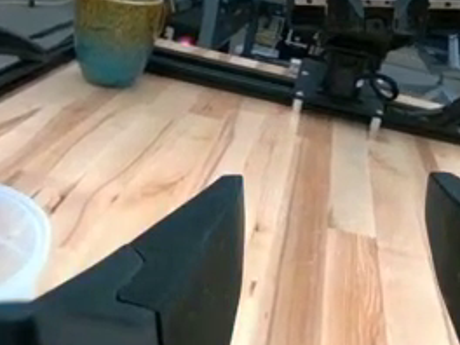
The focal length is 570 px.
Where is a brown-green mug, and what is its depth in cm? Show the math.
Location: (121, 9)
Edges: (75, 33), (159, 33)
Span in the image = 159 − 75 = 84 px
Real span ≈ 9.9 cm
Distance from the camera = focal length × real span / span in the image = 570 × 9.9 / 84 = 67.2 cm
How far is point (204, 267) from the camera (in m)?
0.074
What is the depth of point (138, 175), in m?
0.508
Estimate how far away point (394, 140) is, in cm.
73.8
